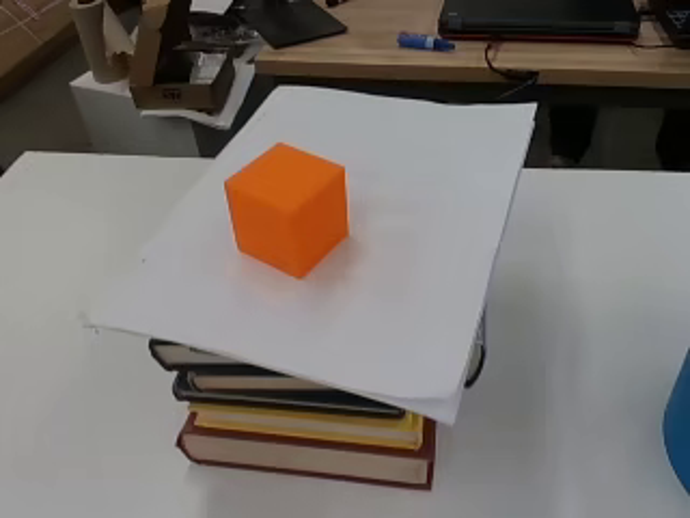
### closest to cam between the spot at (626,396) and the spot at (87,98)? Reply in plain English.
The spot at (626,396) is closer to the camera.

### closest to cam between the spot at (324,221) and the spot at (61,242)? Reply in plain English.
The spot at (324,221) is closer to the camera.

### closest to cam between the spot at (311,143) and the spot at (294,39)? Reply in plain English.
The spot at (311,143) is closer to the camera.

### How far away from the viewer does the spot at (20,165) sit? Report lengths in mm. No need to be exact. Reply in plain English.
That's 815mm.

